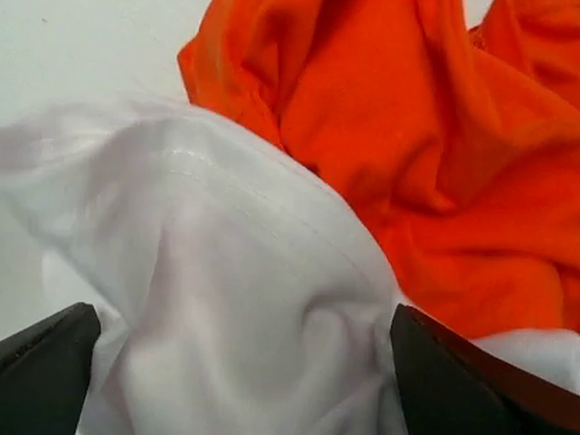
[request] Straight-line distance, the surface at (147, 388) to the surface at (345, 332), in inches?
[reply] About 2.0 inches.
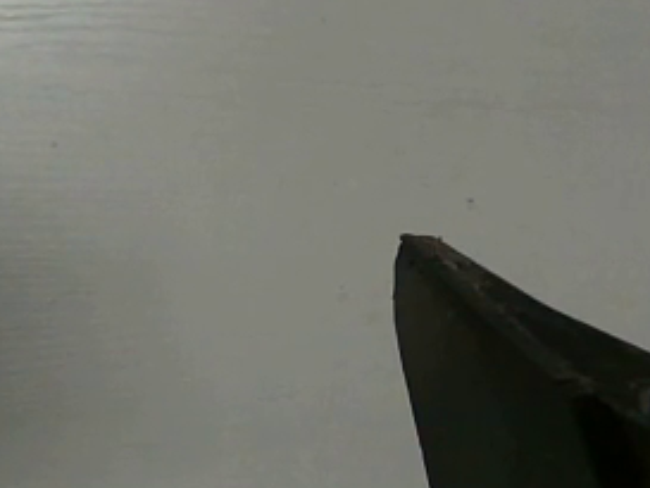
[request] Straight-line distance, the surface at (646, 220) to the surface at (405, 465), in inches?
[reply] About 6.3 inches.
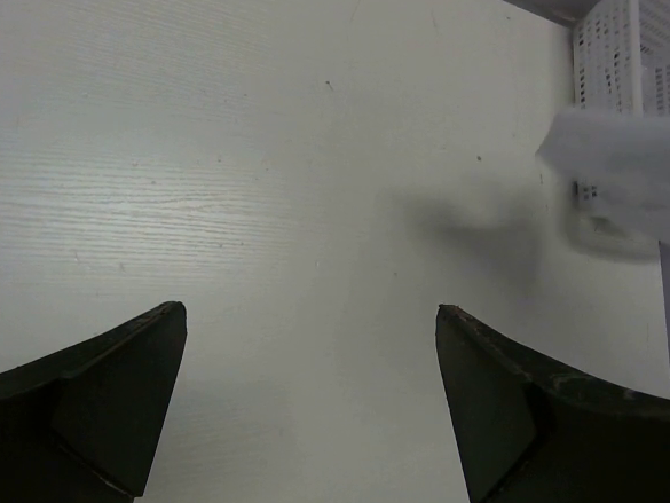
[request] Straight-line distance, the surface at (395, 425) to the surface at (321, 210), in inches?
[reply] About 8.8 inches.
